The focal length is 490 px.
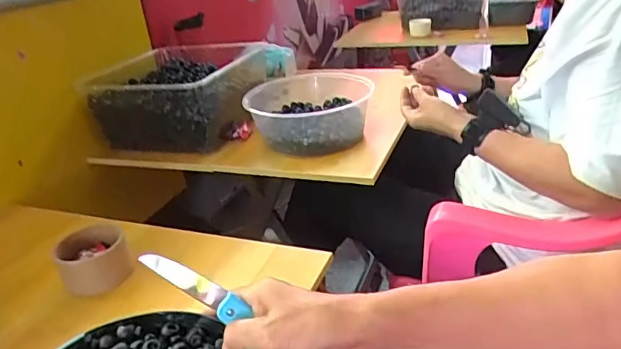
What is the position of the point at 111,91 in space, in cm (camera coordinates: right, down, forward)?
(-39.9, -16.6, 98.6)

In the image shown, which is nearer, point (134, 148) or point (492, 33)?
point (134, 148)

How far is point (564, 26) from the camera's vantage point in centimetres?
66.5

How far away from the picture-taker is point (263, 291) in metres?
0.390

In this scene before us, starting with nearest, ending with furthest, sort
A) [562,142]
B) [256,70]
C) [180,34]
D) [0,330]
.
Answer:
[0,330], [562,142], [256,70], [180,34]

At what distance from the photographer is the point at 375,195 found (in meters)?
0.925

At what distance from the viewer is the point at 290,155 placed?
86.3 centimetres

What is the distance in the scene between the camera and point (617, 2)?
589 mm

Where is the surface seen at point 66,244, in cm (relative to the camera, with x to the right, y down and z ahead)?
(-30.7, 8.9, 61.7)

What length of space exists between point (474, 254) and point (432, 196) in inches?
7.14

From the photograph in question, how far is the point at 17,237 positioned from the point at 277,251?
42.6cm

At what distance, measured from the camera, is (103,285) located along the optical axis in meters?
0.581

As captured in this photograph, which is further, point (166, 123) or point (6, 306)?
point (166, 123)

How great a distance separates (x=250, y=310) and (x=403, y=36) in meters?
1.257

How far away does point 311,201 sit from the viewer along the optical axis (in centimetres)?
99.9

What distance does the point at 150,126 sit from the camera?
0.944m

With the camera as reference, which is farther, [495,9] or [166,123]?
[495,9]

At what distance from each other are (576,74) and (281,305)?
0.507 meters

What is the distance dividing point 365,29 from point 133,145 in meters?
0.887

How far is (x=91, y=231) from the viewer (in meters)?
0.625

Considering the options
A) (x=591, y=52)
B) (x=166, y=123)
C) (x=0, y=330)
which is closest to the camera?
(x=0, y=330)

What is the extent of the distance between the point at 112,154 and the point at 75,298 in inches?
19.27

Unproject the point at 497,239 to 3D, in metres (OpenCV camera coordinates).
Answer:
(0.261, 0.090, 0.688)
